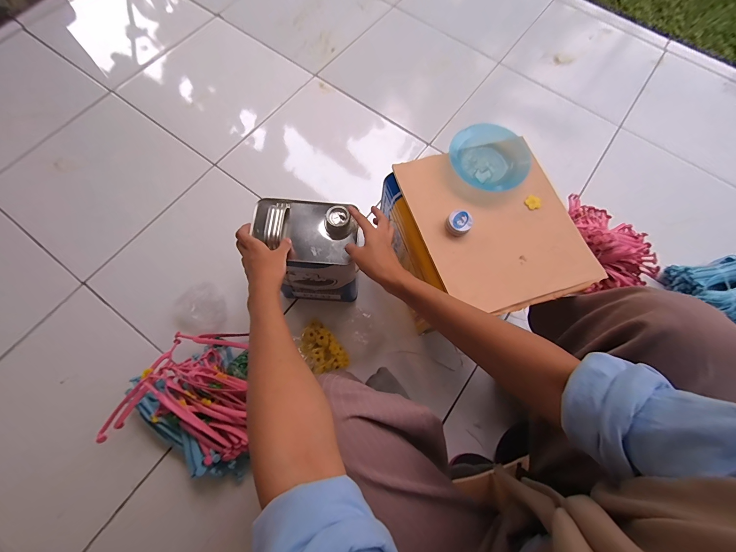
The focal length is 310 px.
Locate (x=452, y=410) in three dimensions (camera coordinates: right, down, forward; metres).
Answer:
(0.170, 0.272, 0.626)

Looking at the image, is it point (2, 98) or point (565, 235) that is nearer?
point (565, 235)

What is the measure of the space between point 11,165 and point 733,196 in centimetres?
176.6

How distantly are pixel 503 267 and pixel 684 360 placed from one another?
22.0 cm

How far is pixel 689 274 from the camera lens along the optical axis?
0.66 meters

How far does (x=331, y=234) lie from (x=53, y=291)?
724mm

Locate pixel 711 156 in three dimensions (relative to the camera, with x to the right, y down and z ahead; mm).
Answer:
(1143, -398, 1033)

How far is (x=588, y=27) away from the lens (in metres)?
0.98

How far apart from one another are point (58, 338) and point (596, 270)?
1.00 metres

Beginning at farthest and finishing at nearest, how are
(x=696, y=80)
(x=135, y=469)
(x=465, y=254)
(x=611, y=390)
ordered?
(x=696, y=80) > (x=135, y=469) > (x=465, y=254) > (x=611, y=390)

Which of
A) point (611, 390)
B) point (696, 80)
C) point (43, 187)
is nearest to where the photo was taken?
point (611, 390)

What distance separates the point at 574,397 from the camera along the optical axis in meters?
0.26

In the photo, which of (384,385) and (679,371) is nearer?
(679,371)

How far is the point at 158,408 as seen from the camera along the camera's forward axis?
538 mm

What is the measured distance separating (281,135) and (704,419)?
87.0cm

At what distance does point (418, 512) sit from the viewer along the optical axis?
0.31m

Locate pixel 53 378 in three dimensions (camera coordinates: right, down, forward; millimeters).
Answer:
(-629, 205, 620)

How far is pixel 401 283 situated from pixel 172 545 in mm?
692

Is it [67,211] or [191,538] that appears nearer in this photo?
[191,538]

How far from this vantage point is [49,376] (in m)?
0.62

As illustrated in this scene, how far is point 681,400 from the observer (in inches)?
8.44

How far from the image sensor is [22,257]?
0.72 metres

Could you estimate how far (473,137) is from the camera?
506 mm
